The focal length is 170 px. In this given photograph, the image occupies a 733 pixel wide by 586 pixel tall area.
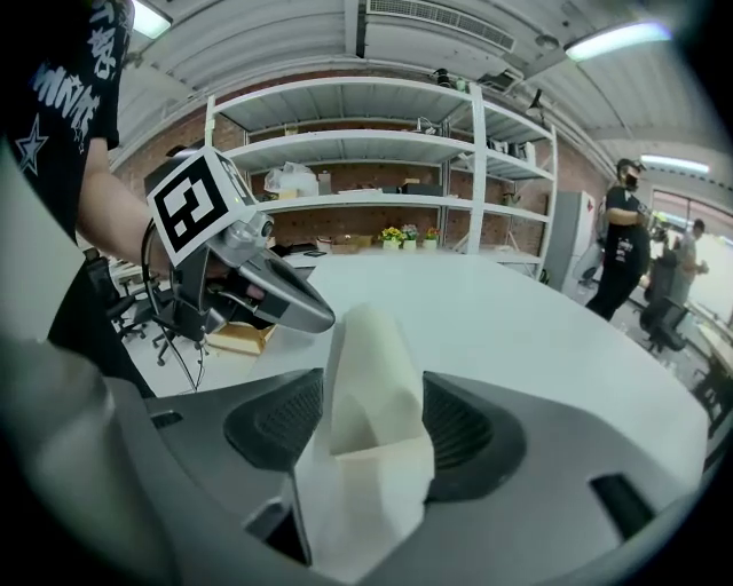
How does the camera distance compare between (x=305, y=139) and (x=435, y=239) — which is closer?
(x=305, y=139)

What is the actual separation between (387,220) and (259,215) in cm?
169.5

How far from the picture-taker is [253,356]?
3.835 ft

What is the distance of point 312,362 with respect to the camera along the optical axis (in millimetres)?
171

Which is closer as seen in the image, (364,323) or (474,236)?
(364,323)

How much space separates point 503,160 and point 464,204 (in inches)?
21.92

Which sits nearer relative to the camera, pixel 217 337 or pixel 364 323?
pixel 364 323

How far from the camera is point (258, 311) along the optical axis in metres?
0.130

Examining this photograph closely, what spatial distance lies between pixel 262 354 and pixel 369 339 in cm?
12.3

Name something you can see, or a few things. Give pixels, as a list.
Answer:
- case (372, 377)

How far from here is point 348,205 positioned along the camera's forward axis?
1.593 m

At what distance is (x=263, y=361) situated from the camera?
0.533 ft

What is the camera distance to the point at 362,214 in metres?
1.650

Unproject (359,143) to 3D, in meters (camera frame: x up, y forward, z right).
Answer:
(1.018, 0.994, -0.074)

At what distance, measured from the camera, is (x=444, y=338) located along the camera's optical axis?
8.07 inches

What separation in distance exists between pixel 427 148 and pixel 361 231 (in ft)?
3.176

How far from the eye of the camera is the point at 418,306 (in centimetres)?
27.8

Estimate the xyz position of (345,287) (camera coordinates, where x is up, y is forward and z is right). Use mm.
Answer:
(4, 346, -49)
